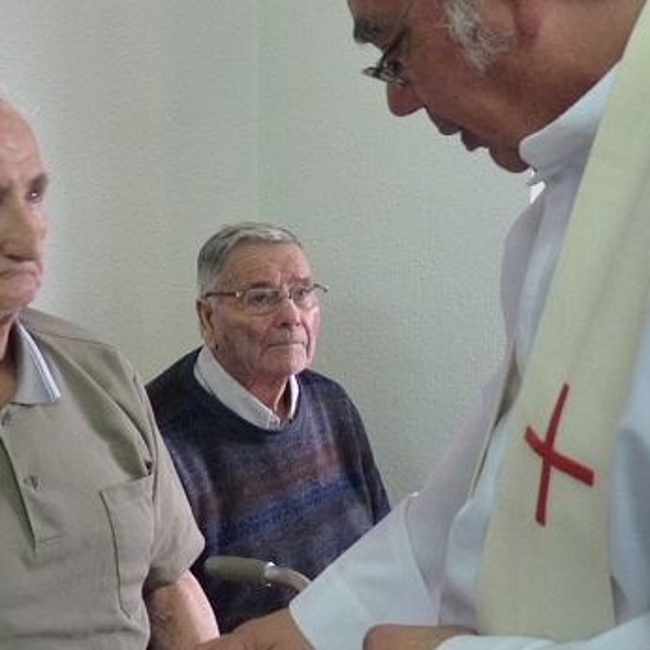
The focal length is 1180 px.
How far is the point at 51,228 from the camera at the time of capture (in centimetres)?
205

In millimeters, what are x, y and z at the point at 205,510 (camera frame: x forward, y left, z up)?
(1997, 200, -310)

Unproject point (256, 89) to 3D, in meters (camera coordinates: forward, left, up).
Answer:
(2.50, 0.15, 0.50)

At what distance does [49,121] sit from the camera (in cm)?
202

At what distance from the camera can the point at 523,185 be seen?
2.24 metres

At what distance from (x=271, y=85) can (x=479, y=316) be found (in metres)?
0.66

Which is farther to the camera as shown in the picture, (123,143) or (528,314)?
(123,143)

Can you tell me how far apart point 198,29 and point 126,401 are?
1.02m

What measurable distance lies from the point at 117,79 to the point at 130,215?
0.25 m

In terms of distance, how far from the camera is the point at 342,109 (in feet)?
7.96

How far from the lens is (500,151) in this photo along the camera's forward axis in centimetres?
102

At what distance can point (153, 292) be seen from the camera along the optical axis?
7.51 feet

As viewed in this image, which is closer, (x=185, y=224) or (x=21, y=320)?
(x=21, y=320)

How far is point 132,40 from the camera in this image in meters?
2.17

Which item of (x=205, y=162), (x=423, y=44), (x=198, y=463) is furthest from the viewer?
(x=205, y=162)

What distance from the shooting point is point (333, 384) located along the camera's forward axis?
7.49 ft

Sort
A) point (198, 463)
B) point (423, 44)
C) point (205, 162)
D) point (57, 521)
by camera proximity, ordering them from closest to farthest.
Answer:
point (423, 44), point (57, 521), point (198, 463), point (205, 162)

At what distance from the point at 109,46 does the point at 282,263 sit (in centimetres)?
50

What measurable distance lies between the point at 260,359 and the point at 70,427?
25.8 inches

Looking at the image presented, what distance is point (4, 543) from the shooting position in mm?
1360

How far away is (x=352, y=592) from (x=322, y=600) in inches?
1.3

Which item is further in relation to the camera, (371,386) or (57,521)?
(371,386)

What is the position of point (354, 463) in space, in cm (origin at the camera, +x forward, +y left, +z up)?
(223, -5, -26)
